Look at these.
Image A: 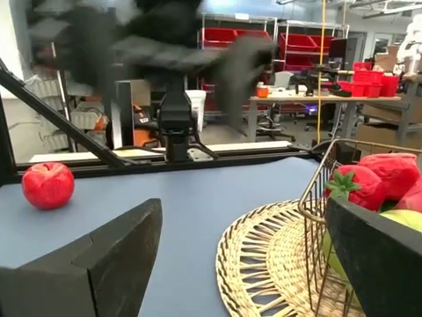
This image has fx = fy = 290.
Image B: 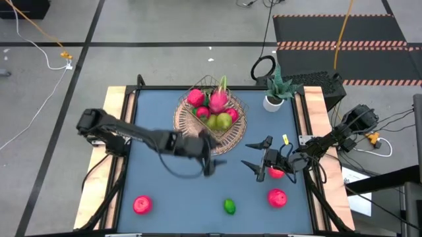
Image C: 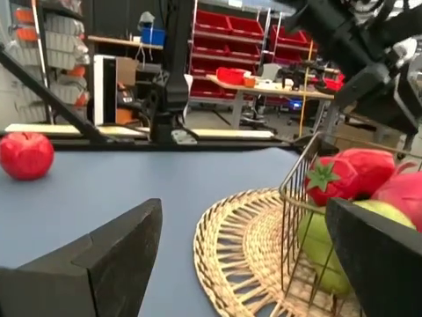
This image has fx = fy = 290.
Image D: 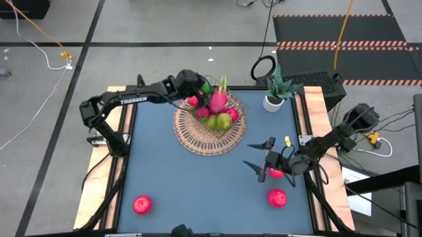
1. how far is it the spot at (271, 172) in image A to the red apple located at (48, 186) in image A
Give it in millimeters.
The distance is about 439 mm.
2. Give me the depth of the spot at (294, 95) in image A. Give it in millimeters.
Looks like 2580 mm.
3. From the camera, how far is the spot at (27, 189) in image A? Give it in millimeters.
Depth: 449 mm.
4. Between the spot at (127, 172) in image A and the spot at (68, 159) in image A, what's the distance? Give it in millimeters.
Straight line: 155 mm.
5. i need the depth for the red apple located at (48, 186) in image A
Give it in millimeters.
The red apple located at (48, 186) in image A sits about 453 mm away.
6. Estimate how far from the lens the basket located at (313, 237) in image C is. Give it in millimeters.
The camera is 316 mm from the basket located at (313, 237) in image C.
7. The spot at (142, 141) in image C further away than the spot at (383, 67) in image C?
yes
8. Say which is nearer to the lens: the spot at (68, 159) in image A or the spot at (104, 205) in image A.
I'd say the spot at (104, 205) in image A.
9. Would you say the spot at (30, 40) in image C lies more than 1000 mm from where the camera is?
yes
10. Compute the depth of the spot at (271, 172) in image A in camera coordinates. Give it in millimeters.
About 647 mm from the camera.
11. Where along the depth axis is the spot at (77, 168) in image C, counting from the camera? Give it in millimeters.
The depth is 524 mm.
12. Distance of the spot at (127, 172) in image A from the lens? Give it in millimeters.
Estimated at 622 mm.
